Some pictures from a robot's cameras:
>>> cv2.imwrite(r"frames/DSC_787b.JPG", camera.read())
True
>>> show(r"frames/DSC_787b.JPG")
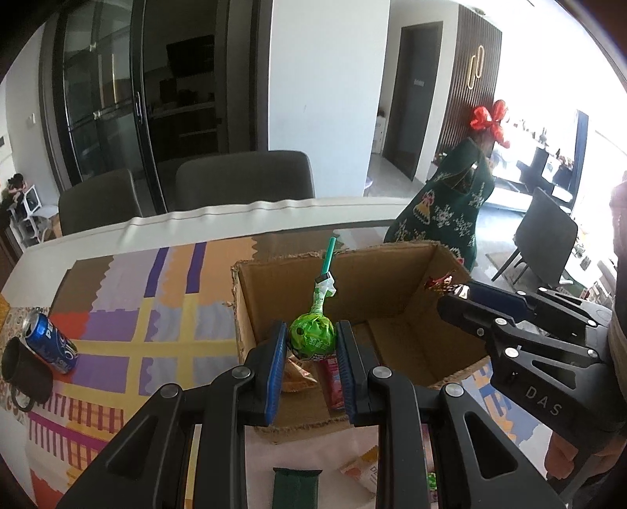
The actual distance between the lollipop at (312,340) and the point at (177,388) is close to 6.2 centimetres.
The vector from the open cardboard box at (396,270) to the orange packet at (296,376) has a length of 16.4 centimetres.
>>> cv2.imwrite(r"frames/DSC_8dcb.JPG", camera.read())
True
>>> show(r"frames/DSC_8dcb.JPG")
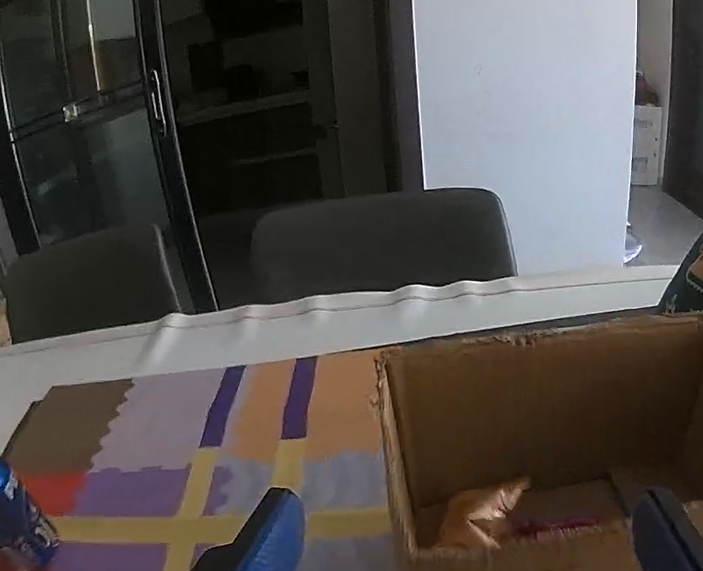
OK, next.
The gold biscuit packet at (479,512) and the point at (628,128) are 133.1 centimetres apart.
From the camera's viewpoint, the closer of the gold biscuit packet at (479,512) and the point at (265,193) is the gold biscuit packet at (479,512).
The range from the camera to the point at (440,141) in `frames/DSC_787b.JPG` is 197.8 centimetres.
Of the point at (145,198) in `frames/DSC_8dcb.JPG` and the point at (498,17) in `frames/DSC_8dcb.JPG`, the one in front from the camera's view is the point at (498,17) in `frames/DSC_8dcb.JPG`.
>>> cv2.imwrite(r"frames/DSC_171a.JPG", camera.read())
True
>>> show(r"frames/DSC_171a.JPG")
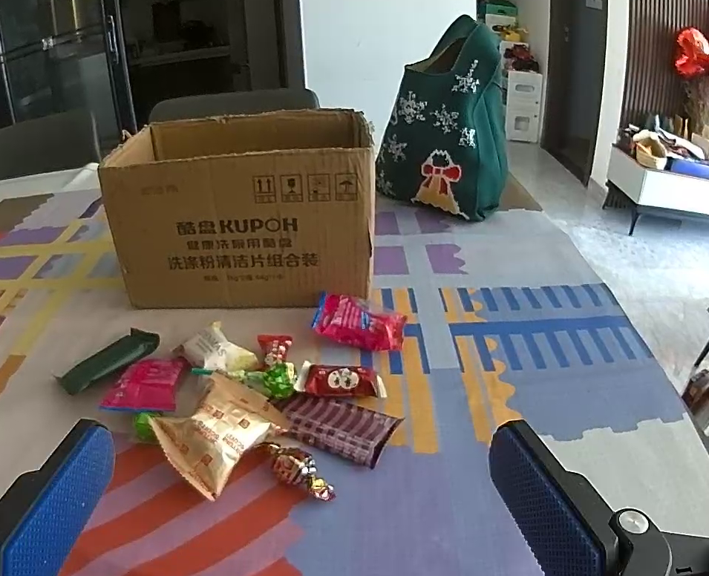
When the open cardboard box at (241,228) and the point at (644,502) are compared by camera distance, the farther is the open cardboard box at (241,228).
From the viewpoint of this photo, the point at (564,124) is 329.2 centimetres away.
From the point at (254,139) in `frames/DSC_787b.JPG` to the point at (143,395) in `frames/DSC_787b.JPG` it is 126.8 centimetres.
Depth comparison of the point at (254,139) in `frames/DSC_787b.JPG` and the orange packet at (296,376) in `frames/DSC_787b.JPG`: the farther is the point at (254,139) in `frames/DSC_787b.JPG`.
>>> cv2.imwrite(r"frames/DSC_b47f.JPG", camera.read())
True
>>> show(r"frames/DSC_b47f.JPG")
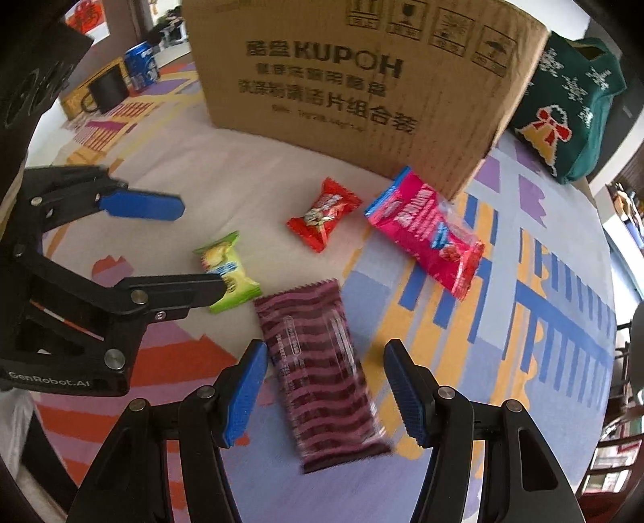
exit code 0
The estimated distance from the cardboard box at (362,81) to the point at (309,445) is 19.2 centimetres.
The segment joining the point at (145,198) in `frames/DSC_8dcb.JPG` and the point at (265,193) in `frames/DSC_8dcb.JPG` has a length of 183.8 centimetres.
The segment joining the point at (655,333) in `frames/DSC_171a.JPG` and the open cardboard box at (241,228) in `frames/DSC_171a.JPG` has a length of 172.5 centimetres.
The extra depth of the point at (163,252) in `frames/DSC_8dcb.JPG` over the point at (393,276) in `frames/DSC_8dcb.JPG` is 12.4 centimetres.
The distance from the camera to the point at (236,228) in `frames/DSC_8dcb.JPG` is 332.9 centimetres.
